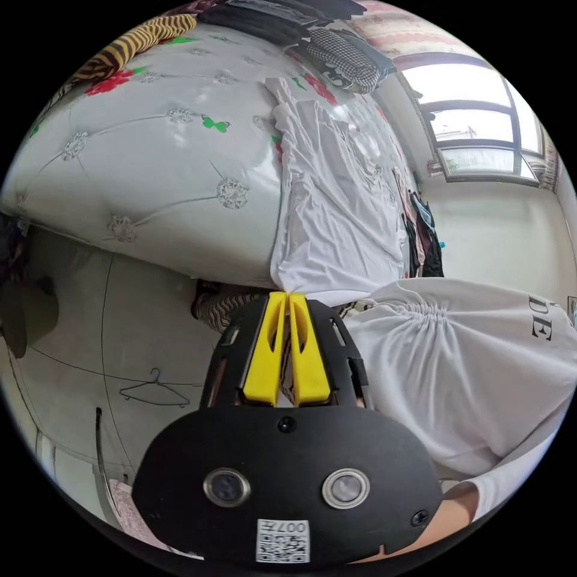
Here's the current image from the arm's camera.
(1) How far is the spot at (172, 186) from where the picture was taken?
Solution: 0.108 metres.
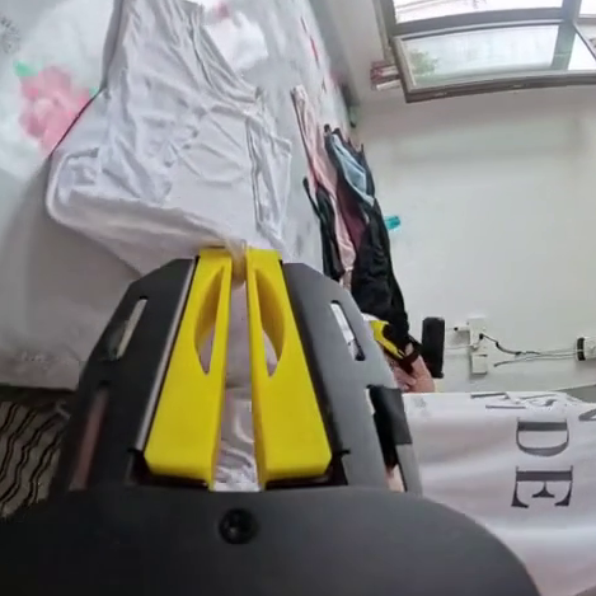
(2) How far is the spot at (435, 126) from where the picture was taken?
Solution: 2.201 metres.
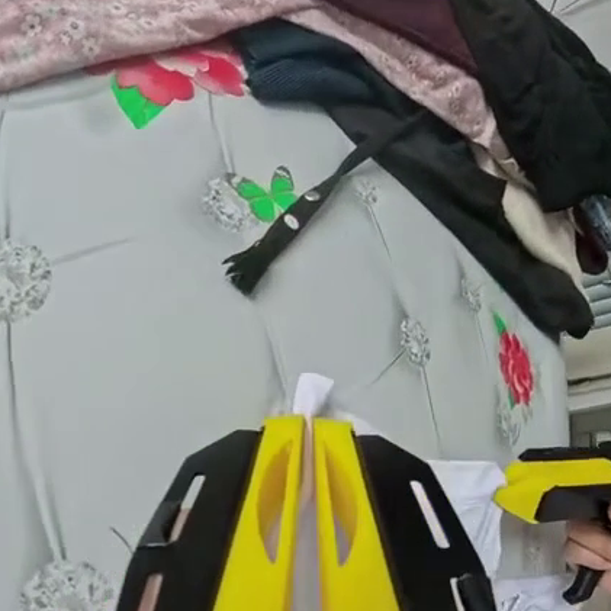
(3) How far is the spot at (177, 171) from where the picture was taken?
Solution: 0.187 metres.
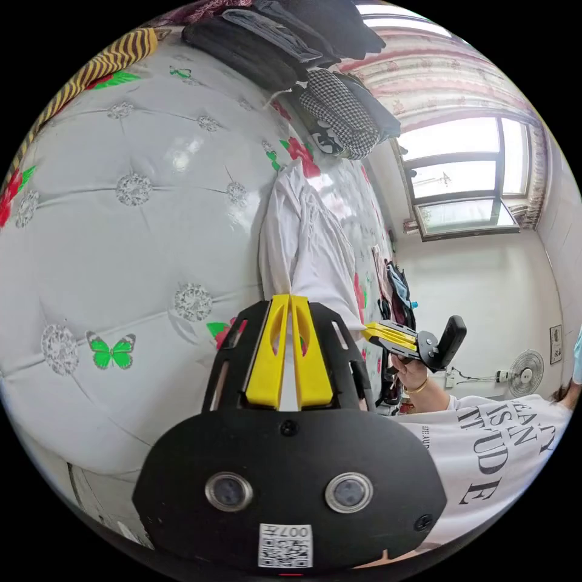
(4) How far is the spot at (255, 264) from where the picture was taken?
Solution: 0.187 metres.
